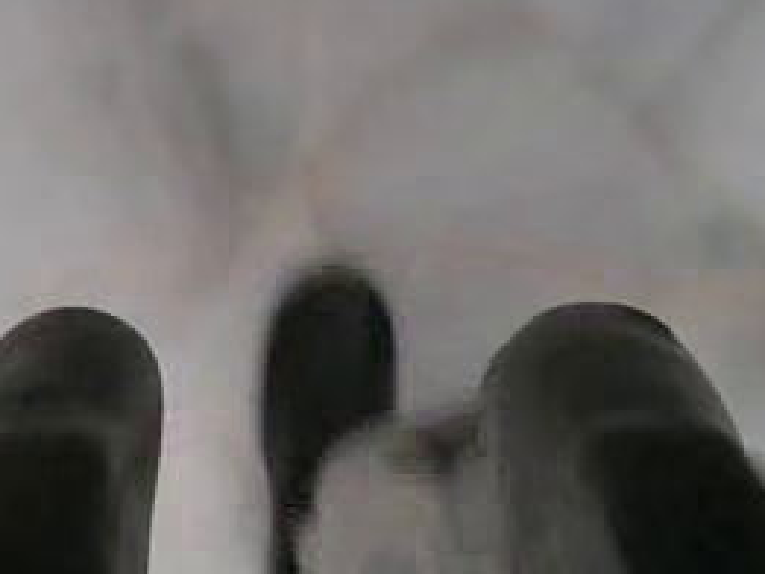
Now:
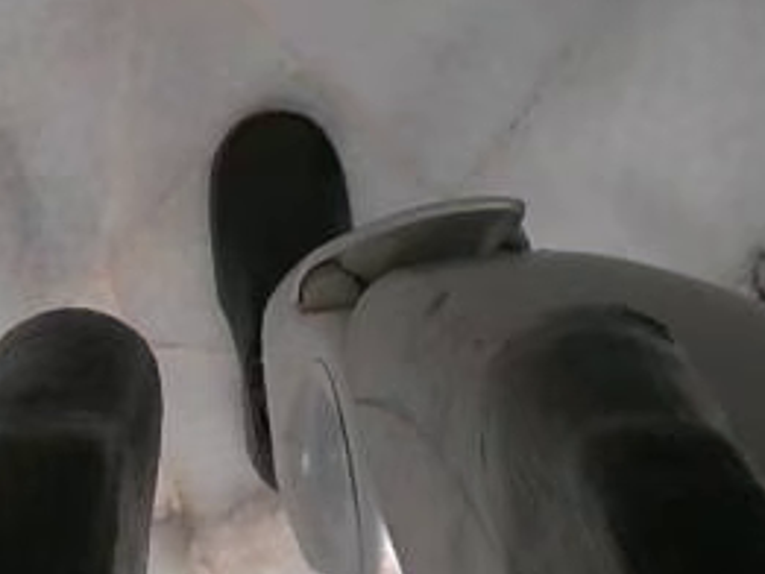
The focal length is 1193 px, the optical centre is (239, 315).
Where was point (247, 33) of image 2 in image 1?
out of view
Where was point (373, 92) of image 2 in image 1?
[566, 13]
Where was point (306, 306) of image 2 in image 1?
moved
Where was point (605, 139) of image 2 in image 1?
out of view
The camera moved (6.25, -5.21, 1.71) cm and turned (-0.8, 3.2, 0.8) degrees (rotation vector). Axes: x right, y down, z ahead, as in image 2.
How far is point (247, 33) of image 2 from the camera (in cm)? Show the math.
Match in image 1: out of view, so can't triangulate
Depth by eye ≈ 57.4 cm
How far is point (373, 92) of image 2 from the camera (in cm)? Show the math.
Match in image 1: (566, 13)
Lens distortion: small
With the camera's turn undone = (566, 13) rotated by (0.8, -3.2, -0.8) degrees = (492, -5)
Disparity in x = 492 − 373 = 119 px
Pixels from centre = 492 − 239 = 253 px
Depth = (focal length × move right − pixels from centre × move ahead) / disparity = (1193 × 6.25 − 253 × 1.71) / 119 = (7456.25 − 432.63) / 119 = 7023.62 / 119 = 59.0 cm
